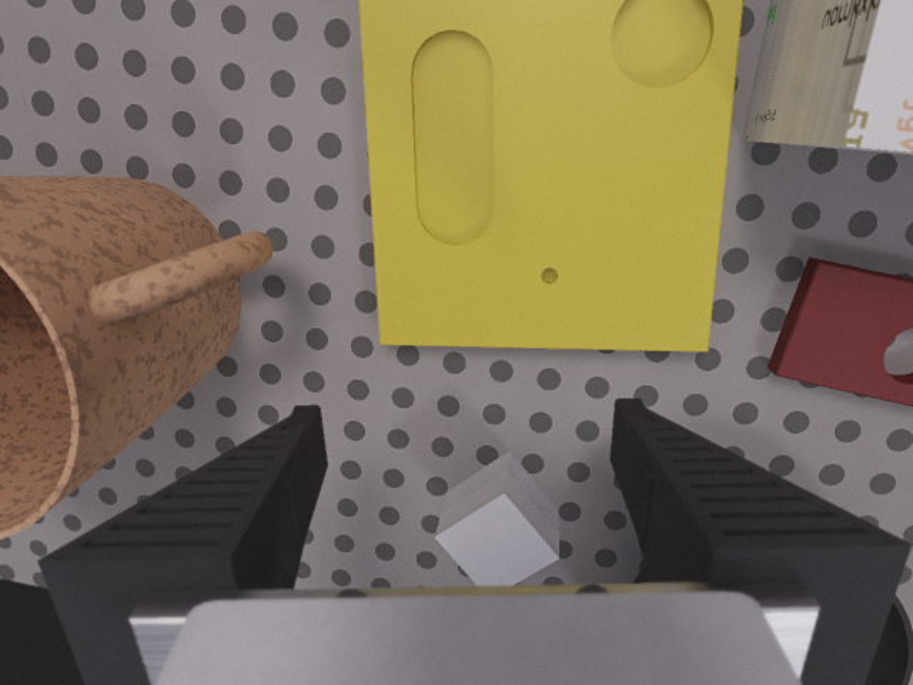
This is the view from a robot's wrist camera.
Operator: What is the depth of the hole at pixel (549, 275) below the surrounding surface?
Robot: 4 millimeters.
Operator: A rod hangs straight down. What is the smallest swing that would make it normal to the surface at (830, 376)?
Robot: 0 deg.
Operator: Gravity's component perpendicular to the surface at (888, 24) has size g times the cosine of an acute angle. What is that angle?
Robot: 0 deg.
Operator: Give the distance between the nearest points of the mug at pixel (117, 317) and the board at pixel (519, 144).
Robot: 31 millimeters.
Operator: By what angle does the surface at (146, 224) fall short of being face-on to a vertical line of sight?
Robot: 86 deg.
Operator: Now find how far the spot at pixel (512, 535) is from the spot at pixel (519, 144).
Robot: 120 millimeters.
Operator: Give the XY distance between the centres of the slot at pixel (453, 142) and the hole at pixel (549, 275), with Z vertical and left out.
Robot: 49 millimeters.
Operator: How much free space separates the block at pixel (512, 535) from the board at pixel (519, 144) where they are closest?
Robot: 42 millimeters.
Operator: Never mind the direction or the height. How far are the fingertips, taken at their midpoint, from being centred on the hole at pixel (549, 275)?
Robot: 32 millimeters.
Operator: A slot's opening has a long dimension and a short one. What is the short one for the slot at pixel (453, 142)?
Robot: 24 millimeters.
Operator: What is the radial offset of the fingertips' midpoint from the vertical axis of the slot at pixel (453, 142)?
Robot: 66 millimeters.
